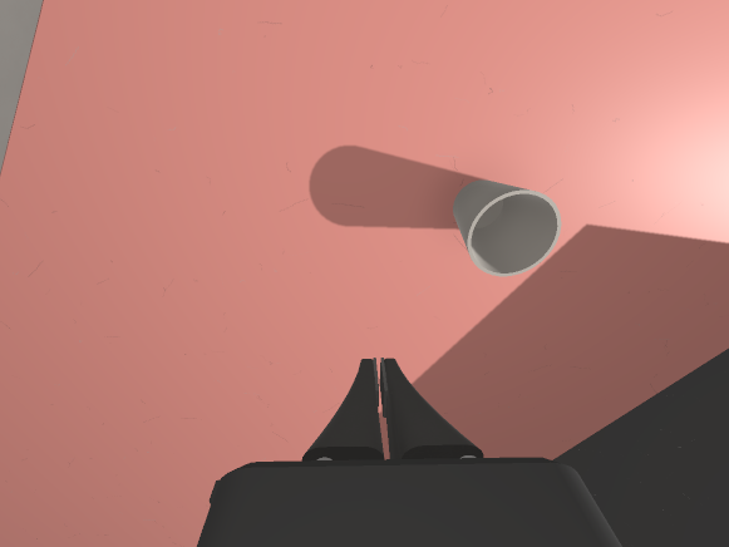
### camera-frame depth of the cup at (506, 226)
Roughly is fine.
Looks like 337 mm.

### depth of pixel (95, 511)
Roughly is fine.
Looks like 574 mm.

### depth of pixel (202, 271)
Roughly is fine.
Looks like 368 mm.

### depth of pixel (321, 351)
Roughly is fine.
Looks like 431 mm.

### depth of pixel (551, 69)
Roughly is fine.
Looks like 296 mm.

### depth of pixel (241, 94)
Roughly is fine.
Looks like 290 mm.

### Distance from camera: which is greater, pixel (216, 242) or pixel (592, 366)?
Looks like pixel (592, 366).

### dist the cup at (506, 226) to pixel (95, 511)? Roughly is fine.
797 mm

